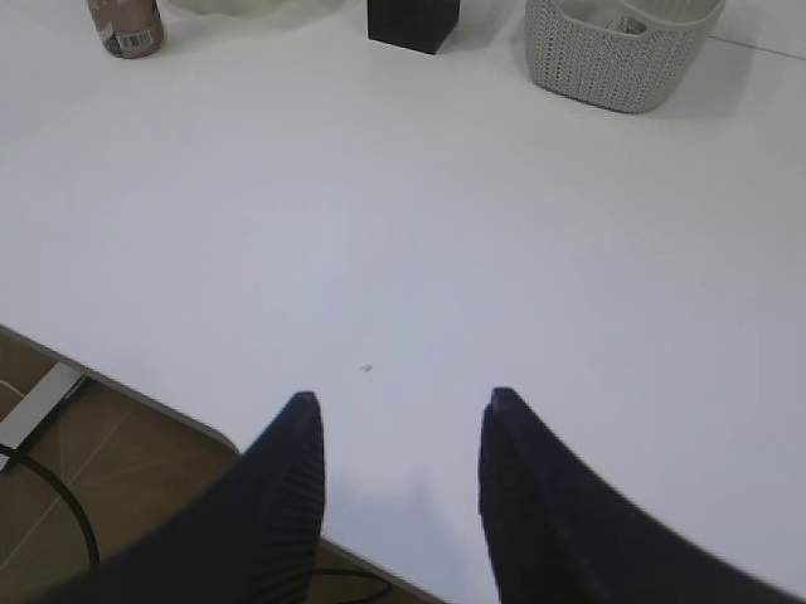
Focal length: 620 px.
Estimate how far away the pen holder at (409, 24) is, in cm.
60.6
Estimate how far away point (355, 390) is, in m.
0.37
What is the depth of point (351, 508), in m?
0.32
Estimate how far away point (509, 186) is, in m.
0.48
